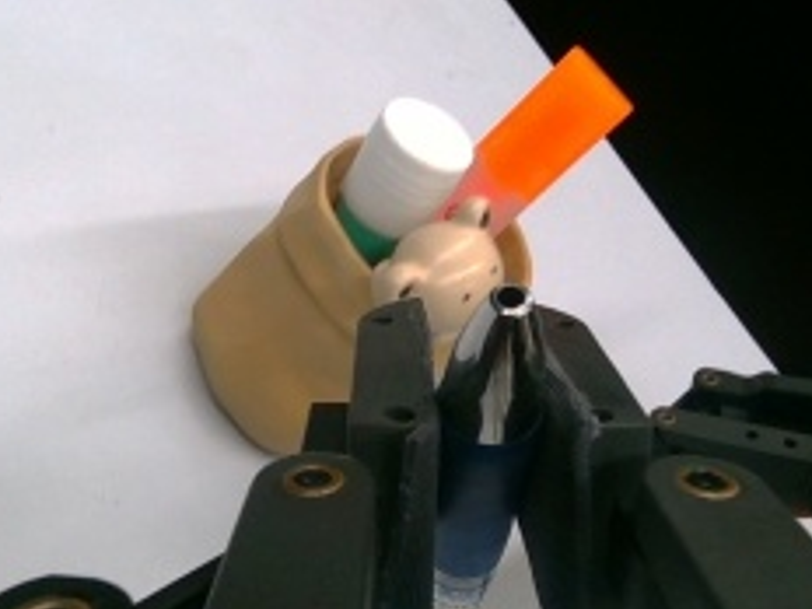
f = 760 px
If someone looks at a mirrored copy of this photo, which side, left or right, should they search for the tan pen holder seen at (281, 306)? right
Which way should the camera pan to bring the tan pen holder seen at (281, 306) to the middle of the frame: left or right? left
